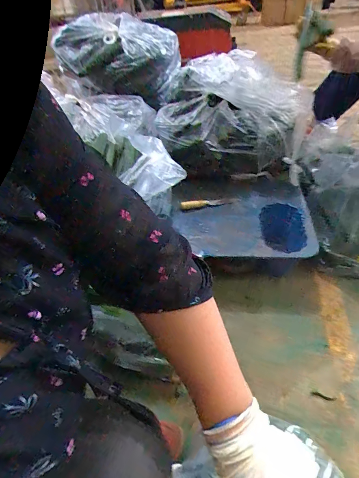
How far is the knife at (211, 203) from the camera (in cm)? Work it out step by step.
Edge pixels: (179, 207), (236, 198)
Actual size across the view ≈ 18.4 cm
Size in the image = √((236 − 179)² + (207 − 198)²) = 58 px
Focal length ≈ 310 px
Distance from the camera = focal length × actual size / size in the image = 310 × 18.4 / 58 = 98.3 cm
